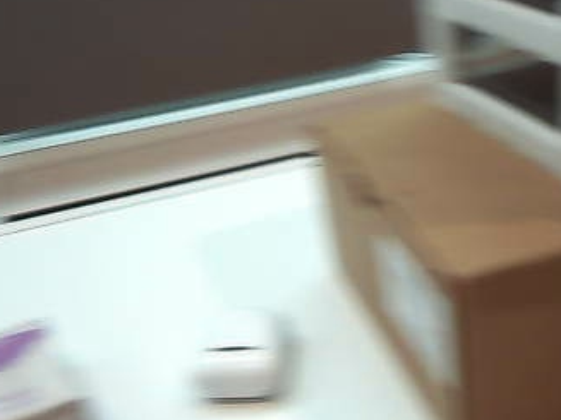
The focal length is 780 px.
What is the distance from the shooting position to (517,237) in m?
0.28

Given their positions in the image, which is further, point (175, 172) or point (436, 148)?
point (175, 172)

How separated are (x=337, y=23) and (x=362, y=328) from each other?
1.227 ft

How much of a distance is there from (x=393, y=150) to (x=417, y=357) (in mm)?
100

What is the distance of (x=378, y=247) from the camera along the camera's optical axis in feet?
1.15

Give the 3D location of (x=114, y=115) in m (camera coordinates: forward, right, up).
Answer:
(0.694, -0.144, 0.082)

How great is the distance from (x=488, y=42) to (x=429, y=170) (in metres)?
0.08

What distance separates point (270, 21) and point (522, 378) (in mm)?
460

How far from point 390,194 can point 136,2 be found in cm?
39.2

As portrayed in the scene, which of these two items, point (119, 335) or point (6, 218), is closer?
point (119, 335)

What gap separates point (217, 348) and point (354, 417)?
2.98 inches

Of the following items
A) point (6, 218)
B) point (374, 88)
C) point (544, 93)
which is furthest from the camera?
point (374, 88)

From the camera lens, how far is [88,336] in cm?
43.4

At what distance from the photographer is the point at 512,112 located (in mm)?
347

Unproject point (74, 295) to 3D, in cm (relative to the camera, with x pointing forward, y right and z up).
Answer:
(47.7, -12.2, -5.1)

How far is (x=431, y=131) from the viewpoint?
38.4 centimetres

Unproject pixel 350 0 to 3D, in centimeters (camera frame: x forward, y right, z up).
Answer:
(69.0, 6.3, 18.6)

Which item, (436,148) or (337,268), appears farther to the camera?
(337,268)

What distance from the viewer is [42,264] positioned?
51.7 centimetres

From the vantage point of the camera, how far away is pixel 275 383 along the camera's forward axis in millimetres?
360

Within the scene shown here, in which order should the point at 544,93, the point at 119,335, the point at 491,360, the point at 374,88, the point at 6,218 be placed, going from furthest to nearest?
the point at 374,88, the point at 6,218, the point at 119,335, the point at 544,93, the point at 491,360

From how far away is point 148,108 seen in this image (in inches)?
27.26

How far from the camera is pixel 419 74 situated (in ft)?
2.44
